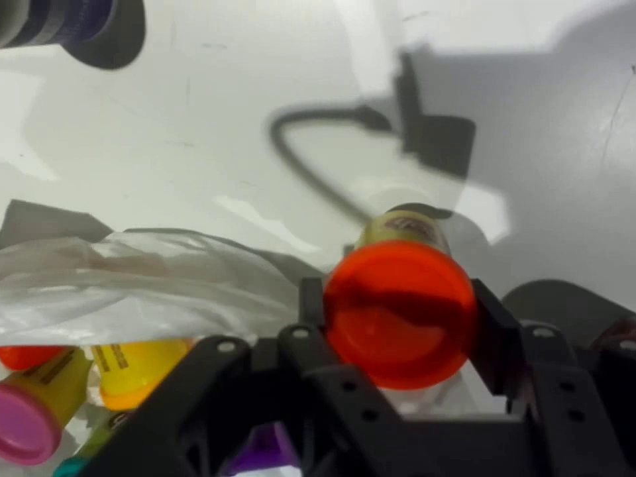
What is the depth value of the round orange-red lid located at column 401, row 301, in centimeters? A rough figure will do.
~15 centimeters
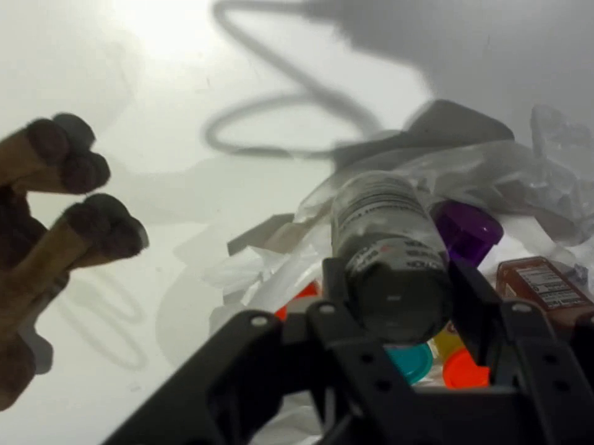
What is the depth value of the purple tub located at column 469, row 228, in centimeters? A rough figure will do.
~32 centimeters
